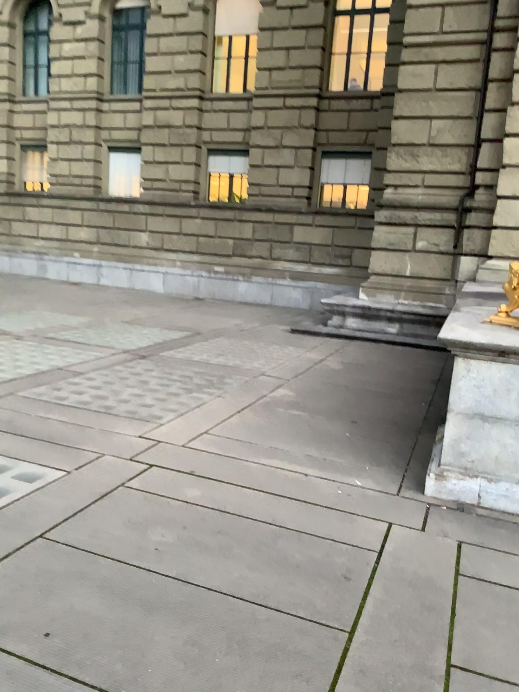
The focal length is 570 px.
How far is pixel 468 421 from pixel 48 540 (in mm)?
2736

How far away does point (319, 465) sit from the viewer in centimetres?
441

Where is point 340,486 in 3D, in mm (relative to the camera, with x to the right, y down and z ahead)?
(576, 1039, 4023)

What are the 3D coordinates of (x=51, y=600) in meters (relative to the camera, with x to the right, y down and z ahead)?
(-0.91, 1.15, 2.52)

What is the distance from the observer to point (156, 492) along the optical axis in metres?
3.69

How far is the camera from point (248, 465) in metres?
4.30

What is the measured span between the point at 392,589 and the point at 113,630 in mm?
1330

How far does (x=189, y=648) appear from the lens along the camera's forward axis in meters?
2.29

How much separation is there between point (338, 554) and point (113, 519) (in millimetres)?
1279

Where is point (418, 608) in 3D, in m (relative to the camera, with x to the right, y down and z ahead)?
(0.75, 1.26, 2.67)

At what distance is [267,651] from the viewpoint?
2303mm

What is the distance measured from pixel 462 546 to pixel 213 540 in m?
1.44

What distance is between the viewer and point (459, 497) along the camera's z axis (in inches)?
153

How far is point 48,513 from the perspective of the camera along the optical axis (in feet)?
10.8

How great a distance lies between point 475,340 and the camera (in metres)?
3.83

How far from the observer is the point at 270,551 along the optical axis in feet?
10.1
